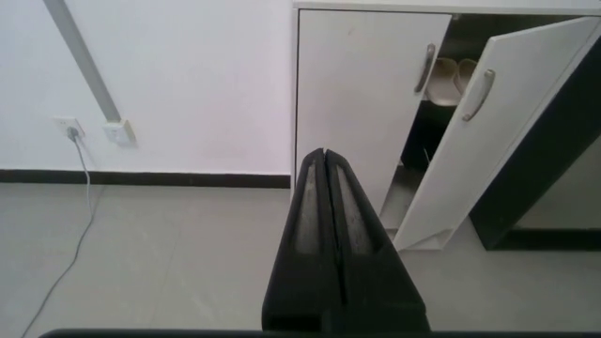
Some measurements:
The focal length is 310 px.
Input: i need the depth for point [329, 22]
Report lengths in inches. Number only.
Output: 20.5
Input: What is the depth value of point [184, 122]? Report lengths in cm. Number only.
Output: 107.5
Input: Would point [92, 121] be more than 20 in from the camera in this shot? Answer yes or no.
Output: Yes
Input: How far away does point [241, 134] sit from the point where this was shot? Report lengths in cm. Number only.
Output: 111.5
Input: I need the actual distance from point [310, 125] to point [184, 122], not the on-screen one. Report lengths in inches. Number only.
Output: 22.9
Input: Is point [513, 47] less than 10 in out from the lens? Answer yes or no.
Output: No
